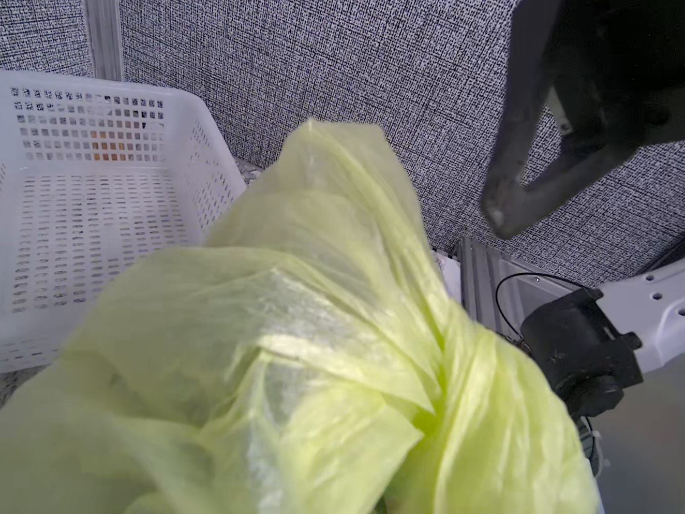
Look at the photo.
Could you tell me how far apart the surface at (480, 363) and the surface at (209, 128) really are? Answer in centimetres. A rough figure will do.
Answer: 41 centimeters
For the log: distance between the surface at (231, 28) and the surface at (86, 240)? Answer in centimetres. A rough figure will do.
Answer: 38 centimeters
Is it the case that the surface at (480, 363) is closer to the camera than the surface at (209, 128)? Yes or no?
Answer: yes
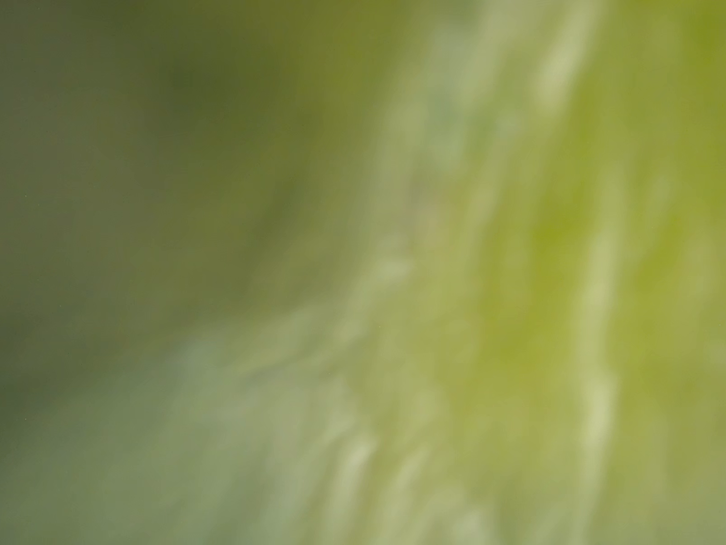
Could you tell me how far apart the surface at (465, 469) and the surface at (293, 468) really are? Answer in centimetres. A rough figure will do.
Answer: 2 centimeters
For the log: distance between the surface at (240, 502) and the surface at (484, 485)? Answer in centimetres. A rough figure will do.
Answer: 3 centimeters
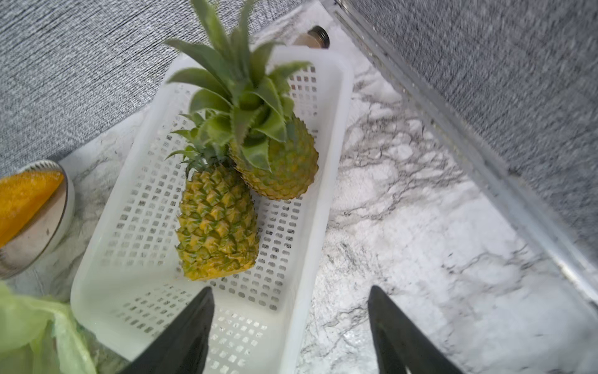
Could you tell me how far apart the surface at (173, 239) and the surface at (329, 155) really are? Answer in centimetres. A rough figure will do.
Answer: 27 centimeters
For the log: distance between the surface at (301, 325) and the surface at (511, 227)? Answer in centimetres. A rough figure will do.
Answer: 27 centimeters
